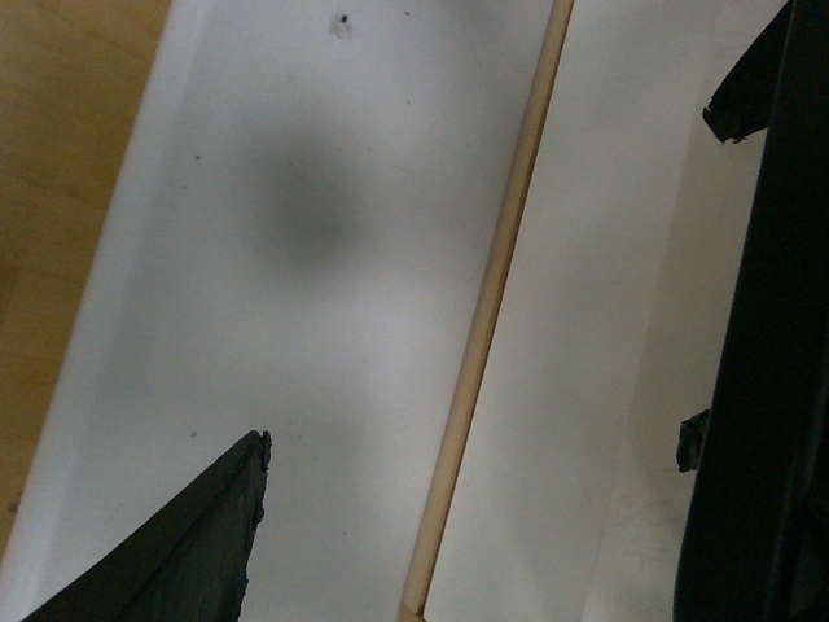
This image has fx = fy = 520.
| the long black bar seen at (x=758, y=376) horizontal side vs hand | Right. |
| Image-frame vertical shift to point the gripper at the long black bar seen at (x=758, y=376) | Up. |
